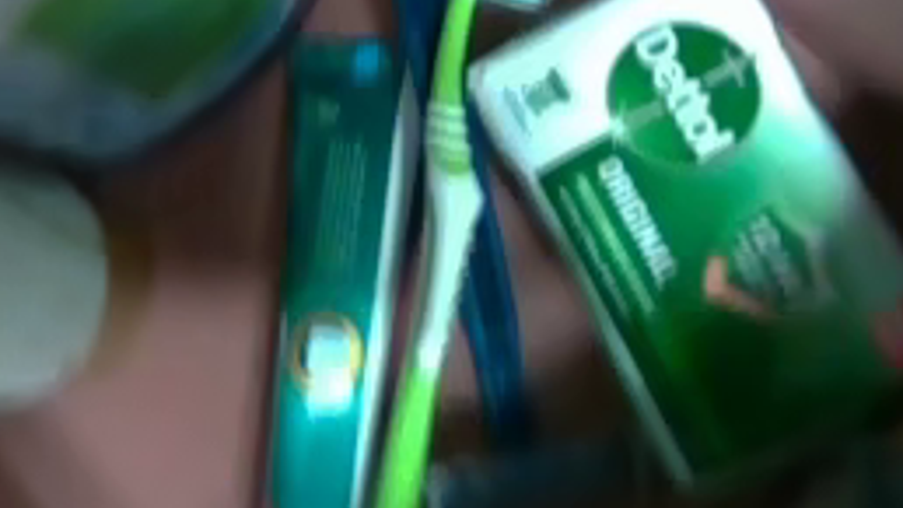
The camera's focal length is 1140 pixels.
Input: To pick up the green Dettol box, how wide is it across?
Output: Approximately 2.0 inches
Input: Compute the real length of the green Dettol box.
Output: Approximately 3.4 inches
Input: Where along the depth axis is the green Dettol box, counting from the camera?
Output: Approximately 7.8 inches
